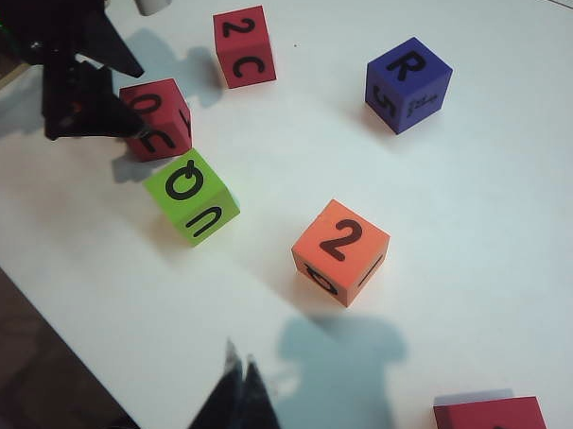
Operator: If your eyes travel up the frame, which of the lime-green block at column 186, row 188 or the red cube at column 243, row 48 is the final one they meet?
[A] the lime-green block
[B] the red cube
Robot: [B]
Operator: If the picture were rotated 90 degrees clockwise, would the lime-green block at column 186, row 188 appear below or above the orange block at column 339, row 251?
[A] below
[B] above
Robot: [B]
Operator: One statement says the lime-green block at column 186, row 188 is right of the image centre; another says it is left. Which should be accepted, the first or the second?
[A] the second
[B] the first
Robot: [A]
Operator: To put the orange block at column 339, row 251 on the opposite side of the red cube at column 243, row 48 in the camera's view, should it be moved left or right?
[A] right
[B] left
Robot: [B]
